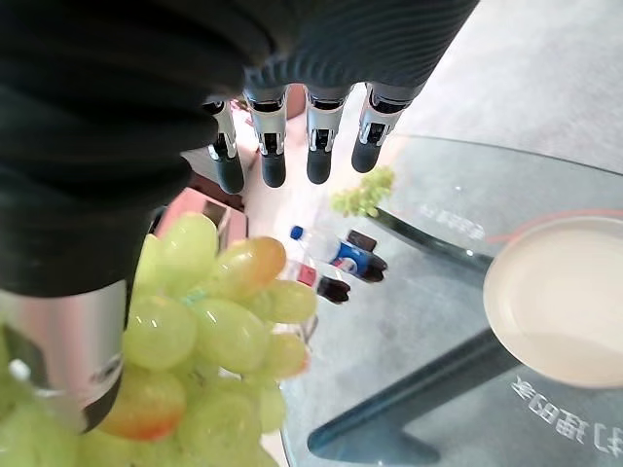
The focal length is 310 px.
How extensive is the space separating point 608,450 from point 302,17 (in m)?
0.48

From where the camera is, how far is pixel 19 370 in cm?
5.8

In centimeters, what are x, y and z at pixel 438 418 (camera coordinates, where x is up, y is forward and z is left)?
(-26.0, 47.8, -21.7)

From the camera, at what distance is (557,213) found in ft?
1.44

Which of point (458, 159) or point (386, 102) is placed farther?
point (458, 159)

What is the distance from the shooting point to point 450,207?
0.61 m

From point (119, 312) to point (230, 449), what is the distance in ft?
0.19

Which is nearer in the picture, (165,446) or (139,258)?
(139,258)

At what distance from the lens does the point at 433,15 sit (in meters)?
0.07

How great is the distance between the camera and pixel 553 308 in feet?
1.25

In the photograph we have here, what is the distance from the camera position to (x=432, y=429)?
480mm

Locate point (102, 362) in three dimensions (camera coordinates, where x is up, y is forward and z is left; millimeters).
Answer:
(-22, 61, 39)

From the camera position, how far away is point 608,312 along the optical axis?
13.25 inches

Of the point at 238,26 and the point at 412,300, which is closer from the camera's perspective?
the point at 238,26

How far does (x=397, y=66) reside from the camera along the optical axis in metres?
0.09

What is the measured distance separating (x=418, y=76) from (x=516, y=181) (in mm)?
533

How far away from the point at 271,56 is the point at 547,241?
0.49 meters
